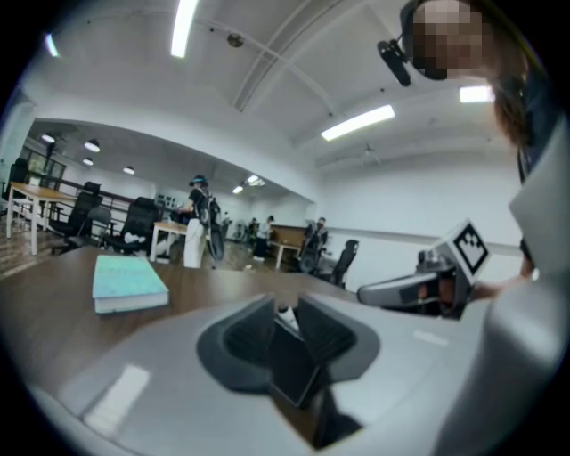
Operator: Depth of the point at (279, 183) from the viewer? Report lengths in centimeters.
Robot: 302.5
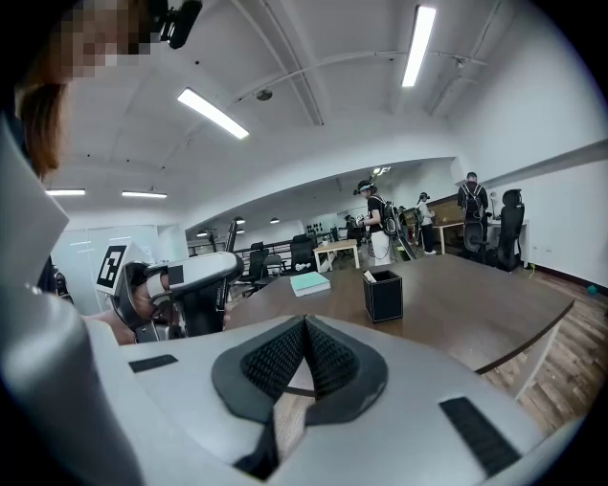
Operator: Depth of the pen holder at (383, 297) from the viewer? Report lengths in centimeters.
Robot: 33.0
